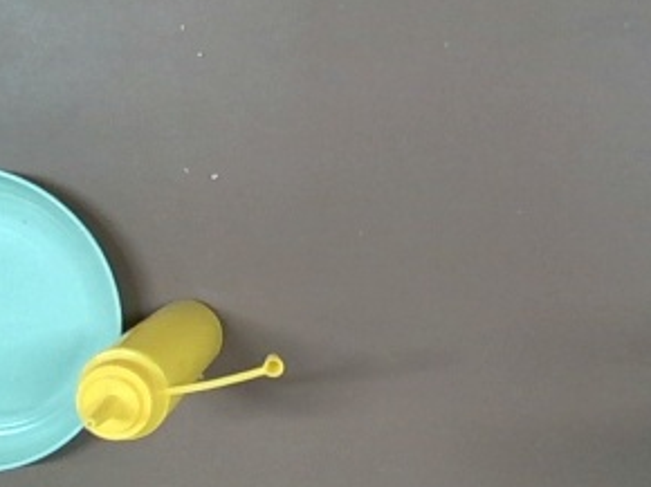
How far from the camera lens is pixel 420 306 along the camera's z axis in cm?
55.9

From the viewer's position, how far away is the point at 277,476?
582 millimetres

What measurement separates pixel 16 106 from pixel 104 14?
0.082m

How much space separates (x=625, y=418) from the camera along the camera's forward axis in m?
0.558

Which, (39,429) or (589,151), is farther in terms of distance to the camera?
(39,429)

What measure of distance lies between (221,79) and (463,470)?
0.979 ft

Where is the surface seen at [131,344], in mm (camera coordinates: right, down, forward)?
(-97, 51, 446)

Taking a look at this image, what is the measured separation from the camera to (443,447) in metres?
0.569

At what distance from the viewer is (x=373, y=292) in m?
0.560

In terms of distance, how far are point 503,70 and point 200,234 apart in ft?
0.717

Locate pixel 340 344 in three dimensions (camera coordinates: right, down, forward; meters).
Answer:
(0.010, 0.066, 0.566)

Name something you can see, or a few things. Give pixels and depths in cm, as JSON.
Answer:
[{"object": "bottle", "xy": [147, 373], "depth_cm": 43.3}]

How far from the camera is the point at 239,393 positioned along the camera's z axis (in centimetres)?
57.6

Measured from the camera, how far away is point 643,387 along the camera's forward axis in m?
0.555

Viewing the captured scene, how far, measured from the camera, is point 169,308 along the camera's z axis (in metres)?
0.547

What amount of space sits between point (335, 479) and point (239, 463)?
6.5cm

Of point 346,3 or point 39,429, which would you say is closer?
point 346,3
